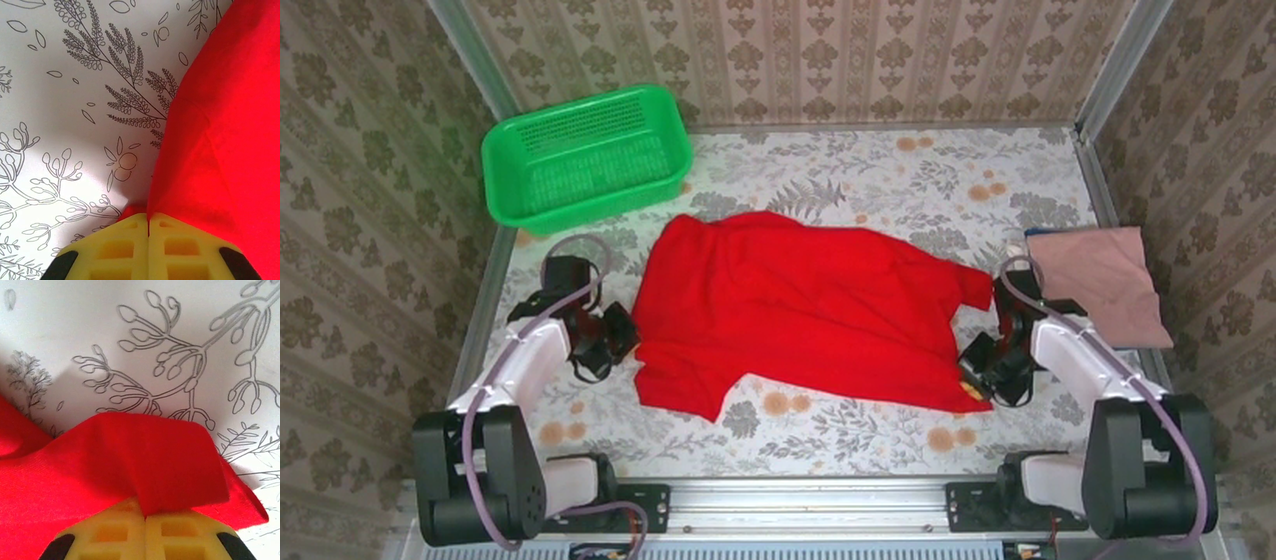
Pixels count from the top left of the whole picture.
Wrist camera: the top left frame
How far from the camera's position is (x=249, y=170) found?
5.96 inches

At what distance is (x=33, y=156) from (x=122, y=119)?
46 millimetres

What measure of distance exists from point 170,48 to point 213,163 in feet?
0.236

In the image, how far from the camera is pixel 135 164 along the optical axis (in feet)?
0.419

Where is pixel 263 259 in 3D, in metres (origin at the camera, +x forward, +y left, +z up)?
(0.180, -0.100, -0.096)

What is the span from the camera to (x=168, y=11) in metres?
0.106

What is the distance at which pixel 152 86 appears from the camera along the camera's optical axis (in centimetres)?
11.6

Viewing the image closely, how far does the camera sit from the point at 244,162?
0.148 m

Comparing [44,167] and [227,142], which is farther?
[227,142]

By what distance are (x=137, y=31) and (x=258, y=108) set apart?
0.288ft

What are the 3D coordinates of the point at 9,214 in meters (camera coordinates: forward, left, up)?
(0.112, 0.064, -0.037)

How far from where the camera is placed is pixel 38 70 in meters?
0.095

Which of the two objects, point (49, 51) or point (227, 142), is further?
point (227, 142)

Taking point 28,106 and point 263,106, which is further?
point 263,106

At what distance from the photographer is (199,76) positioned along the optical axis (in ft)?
0.399

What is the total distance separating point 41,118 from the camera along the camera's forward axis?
102 millimetres
